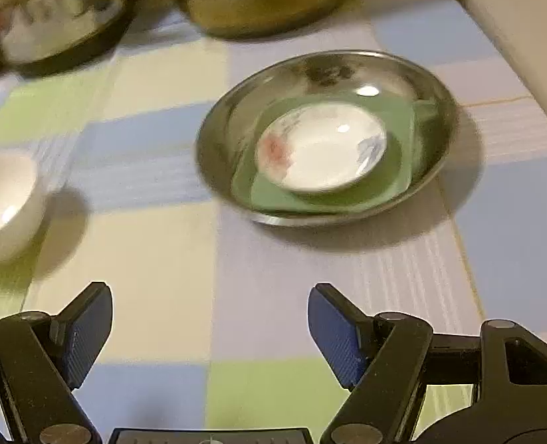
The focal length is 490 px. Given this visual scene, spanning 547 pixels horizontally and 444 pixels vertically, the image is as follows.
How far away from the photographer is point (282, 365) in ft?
0.970

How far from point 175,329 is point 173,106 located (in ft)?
0.901

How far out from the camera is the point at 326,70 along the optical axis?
451 millimetres

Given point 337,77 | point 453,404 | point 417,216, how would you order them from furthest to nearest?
point 337,77 → point 417,216 → point 453,404

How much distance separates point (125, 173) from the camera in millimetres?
456

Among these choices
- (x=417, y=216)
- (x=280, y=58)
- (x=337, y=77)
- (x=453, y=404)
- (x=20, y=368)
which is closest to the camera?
(x=20, y=368)

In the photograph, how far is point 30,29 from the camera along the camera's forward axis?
60.1cm

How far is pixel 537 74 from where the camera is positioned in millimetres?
402

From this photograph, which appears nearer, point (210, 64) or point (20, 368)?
point (20, 368)

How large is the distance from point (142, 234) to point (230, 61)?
0.258 metres

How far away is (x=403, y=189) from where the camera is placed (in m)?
0.351

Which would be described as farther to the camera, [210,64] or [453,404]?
[210,64]

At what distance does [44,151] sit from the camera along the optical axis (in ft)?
1.697

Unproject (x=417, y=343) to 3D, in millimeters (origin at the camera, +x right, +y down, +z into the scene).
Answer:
(27, 23, 89)

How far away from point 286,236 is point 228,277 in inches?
2.04

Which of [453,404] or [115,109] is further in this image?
[115,109]

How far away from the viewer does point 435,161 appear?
33.4cm

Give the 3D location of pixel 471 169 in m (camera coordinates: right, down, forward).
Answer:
(0.155, -0.038, 0.365)

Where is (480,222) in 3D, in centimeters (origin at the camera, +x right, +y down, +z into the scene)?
(14.7, 0.3, 33.2)

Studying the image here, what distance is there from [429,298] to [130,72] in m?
0.467

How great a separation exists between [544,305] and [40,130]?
55.3cm

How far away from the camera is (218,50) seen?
57.5 centimetres

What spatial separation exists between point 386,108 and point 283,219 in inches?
6.49
